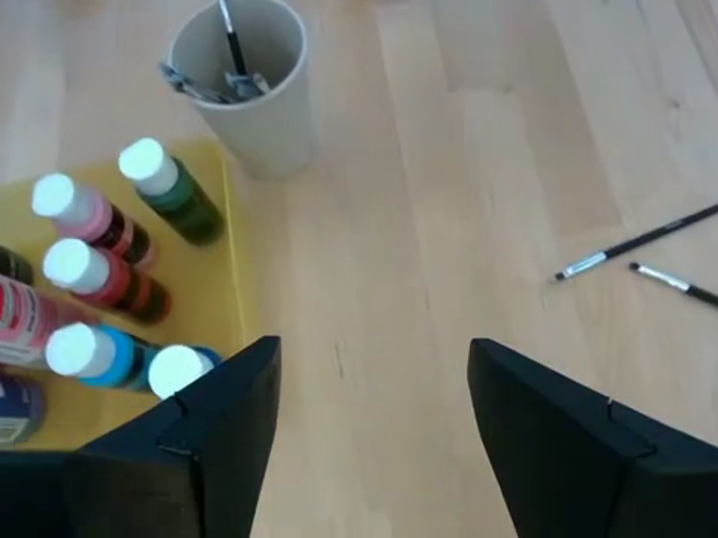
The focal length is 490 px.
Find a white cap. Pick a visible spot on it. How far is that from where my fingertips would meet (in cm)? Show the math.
Where the fingertips would meet: at (373, 358), depth ≈ 11.0 cm
White cap: at (74, 262), depth ≈ 26.0 cm
Ahead = object depth - fingertip depth = 26.0 - 11.0 = 15.0 cm
Right of the fingertips ≈ -14.8 cm
Down from the fingertips ≈ -2.5 cm
Total distance = √(ahead² + right² + down²) = √(15.0² + (-14.8)² + (-2.5)²) = 21.2 cm
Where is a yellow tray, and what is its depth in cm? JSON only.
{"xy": [199, 274], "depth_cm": 35.9}
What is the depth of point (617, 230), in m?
0.333
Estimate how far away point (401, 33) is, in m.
0.405
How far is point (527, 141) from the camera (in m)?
0.361
